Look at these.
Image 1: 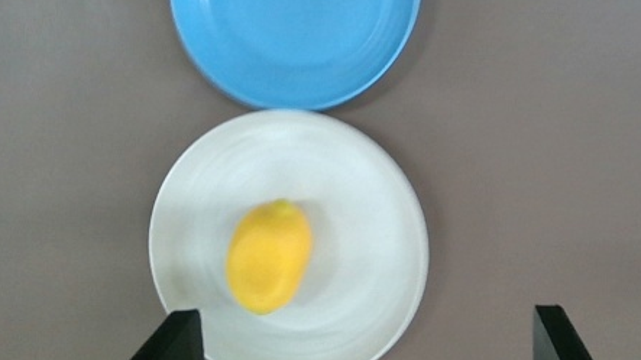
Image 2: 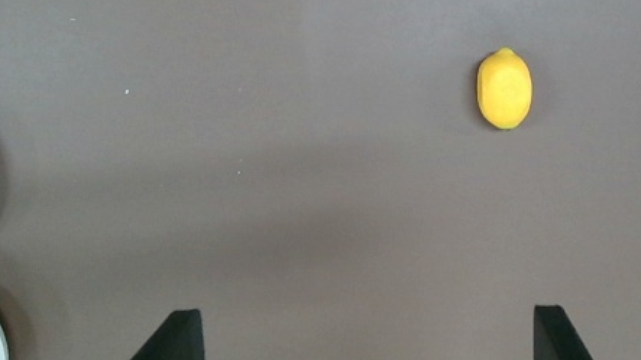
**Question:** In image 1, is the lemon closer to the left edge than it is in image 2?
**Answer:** yes

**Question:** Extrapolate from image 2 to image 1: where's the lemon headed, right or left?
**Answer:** left

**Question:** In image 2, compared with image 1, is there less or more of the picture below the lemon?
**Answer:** more

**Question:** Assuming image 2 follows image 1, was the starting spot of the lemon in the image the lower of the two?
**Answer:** yes

